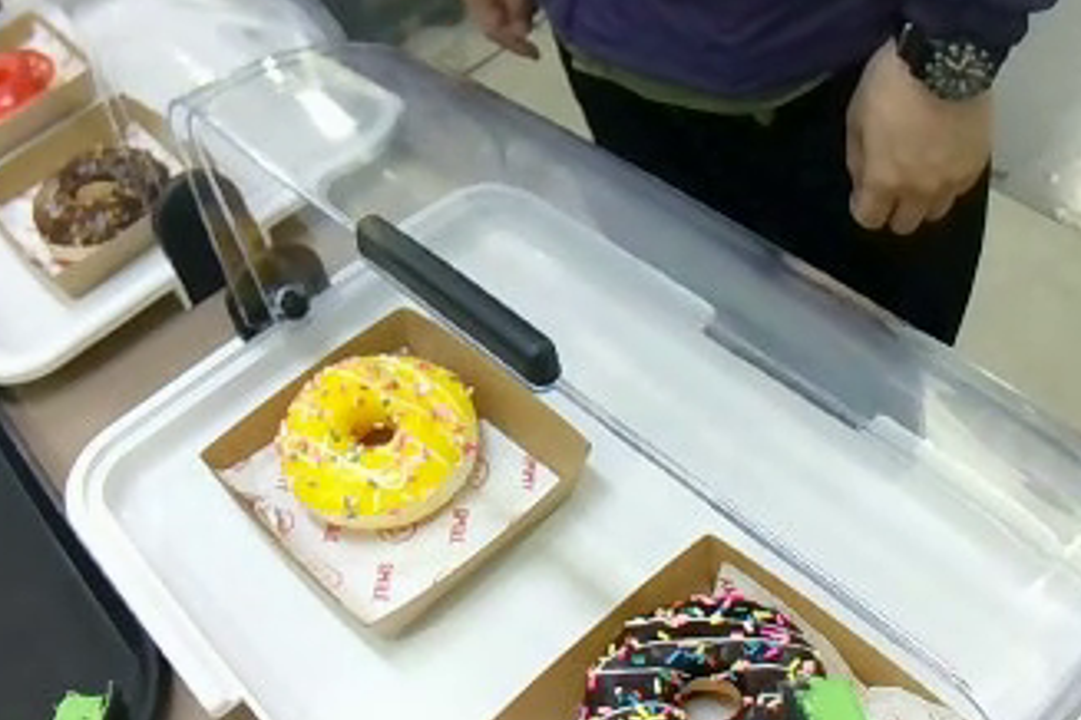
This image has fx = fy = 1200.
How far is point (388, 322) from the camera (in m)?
0.608
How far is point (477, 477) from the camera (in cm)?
55.6
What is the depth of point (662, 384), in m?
0.579
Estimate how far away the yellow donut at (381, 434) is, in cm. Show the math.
Actual size ≈ 9.3 cm
Edge pixels: (279, 450), (476, 436)
Size in the image = √((476 − 279)² + (450 − 436)²) = 197 px
Distance = focal length × actual size / size in the image = 1200 × 9.3 / 197 = 56.6 cm
